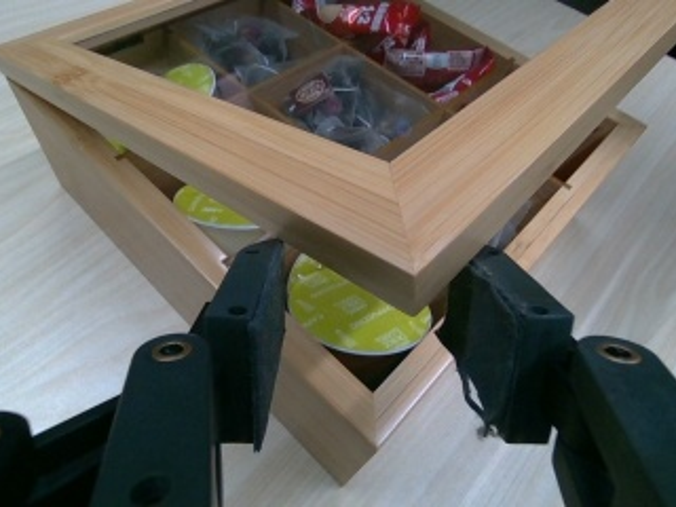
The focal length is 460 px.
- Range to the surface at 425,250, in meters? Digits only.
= 0.076
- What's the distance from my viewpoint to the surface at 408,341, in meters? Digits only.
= 0.158
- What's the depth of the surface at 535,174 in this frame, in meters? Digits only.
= 0.094
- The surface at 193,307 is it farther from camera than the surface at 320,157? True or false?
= true
